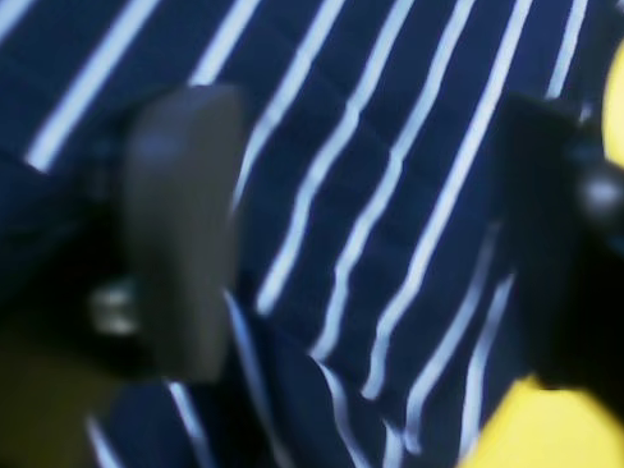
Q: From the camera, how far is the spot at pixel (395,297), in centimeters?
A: approx. 24.1 centimeters
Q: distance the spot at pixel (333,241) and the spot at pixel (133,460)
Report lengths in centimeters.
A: approx. 8.6 centimeters
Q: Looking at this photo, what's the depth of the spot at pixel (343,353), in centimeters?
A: approx. 22.7 centimeters
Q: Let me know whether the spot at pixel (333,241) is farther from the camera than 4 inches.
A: yep
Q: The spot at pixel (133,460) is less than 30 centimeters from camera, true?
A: yep
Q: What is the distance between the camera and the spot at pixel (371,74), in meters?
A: approx. 0.236 meters
